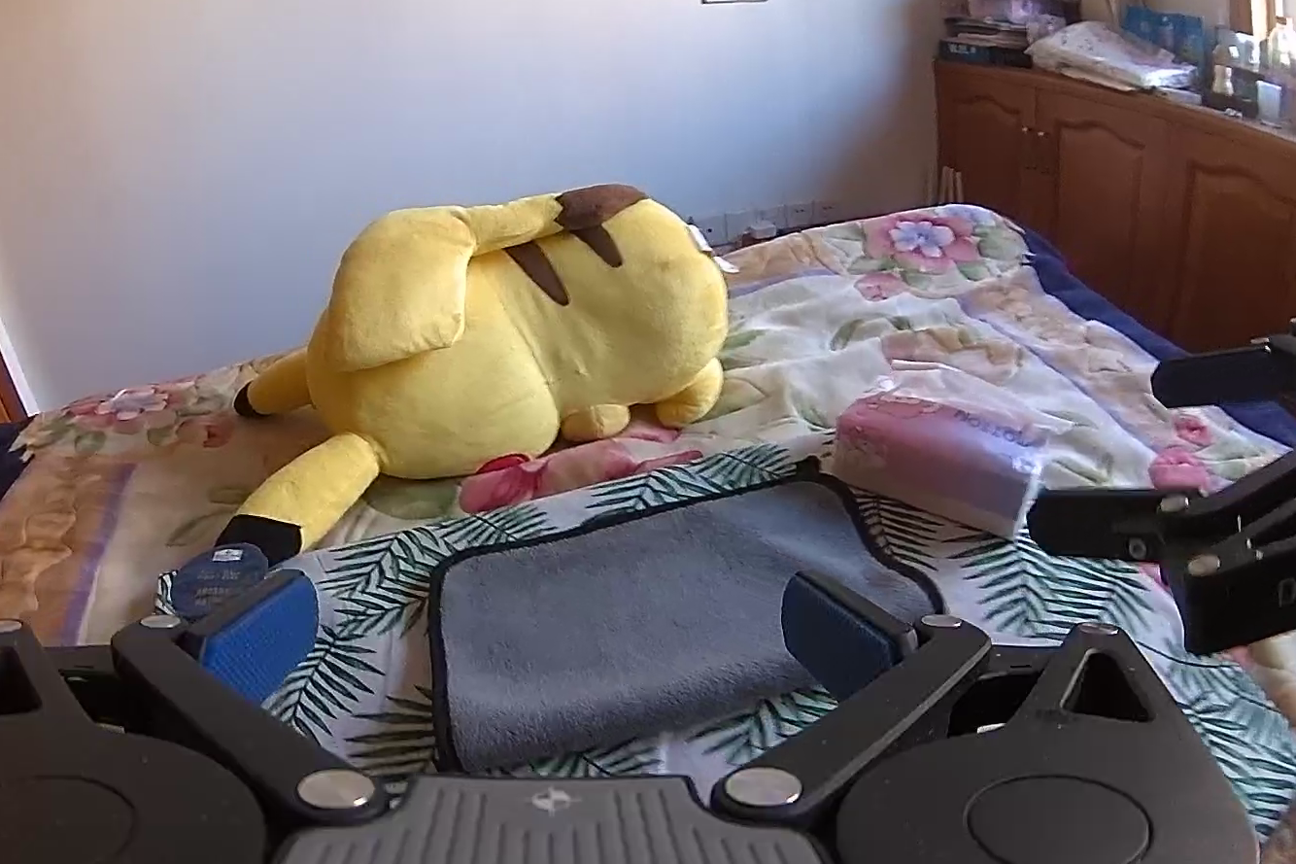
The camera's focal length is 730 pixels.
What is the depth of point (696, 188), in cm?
161.6
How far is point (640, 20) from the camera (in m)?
1.41
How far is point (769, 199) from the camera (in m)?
1.66
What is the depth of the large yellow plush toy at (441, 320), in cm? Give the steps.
Physical size ≈ 22.2 cm
Edge pixels: (404, 210), (488, 460)
Apparent size = sqrt((488 - 404)^2 + (460 - 210)^2) = 264 px
Depth = focal length * physical size / apparent size = 730 * 22.2 / 264 = 61.4 cm
